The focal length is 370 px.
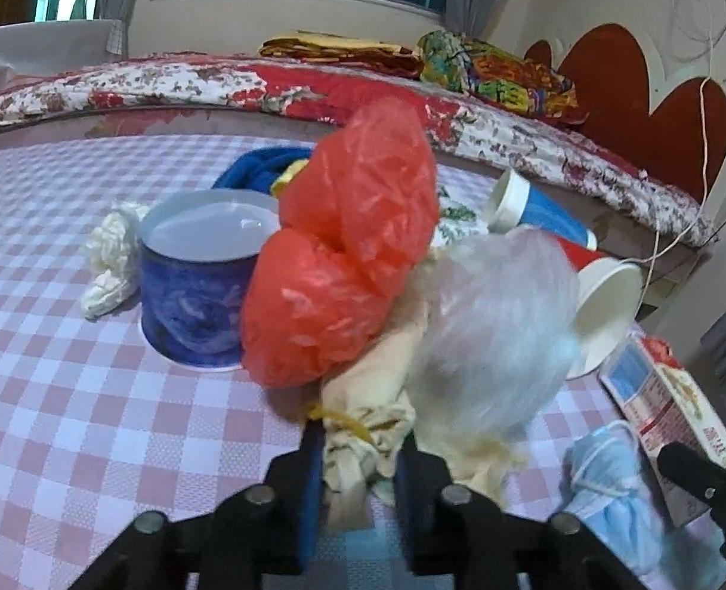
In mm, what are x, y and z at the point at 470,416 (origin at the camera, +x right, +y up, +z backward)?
(34, -37, -105)

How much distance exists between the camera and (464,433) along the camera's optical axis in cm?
10.7

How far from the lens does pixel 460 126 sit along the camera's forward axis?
0.486 metres

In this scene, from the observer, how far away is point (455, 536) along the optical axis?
2.50 inches

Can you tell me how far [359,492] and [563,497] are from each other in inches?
3.80

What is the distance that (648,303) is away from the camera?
770 millimetres

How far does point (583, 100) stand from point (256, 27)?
1596 millimetres

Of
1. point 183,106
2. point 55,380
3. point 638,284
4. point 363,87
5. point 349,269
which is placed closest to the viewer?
point 349,269

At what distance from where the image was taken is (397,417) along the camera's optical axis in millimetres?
99

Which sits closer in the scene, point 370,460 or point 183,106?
point 370,460

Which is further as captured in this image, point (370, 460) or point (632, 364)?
point (632, 364)

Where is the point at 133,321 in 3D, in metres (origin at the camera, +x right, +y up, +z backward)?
(-0.112, -0.011, -0.154)

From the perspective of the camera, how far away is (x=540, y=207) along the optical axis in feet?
0.739

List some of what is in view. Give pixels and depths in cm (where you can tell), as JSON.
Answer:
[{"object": "clear plastic bag", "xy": [498, 332]}, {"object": "red plastic bag", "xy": [349, 249], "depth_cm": 9.0}, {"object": "white knotted cloth", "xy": [113, 260], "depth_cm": 14.9}, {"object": "blue bowl", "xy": [200, 284], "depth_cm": 12.4}, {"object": "pink-checked table", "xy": [9, 380]}, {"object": "crumpled yellowish cloth", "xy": [367, 404], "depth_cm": 10.2}]

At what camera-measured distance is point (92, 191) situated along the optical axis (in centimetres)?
25.5

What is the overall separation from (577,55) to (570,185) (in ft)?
3.882

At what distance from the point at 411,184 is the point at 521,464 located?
119 millimetres

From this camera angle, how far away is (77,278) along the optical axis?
0.168 metres
